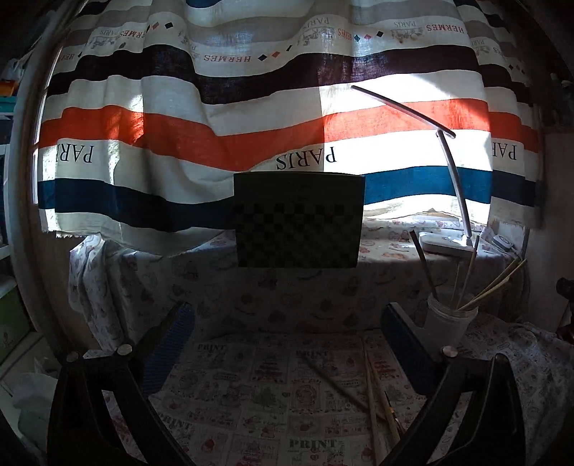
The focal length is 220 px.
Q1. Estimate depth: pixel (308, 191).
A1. 28 cm

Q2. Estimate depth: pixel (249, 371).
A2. 28 cm

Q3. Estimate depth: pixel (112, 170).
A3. 27 cm

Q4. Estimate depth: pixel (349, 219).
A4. 29 cm

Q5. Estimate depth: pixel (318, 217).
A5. 29 cm

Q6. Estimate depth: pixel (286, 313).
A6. 36 cm

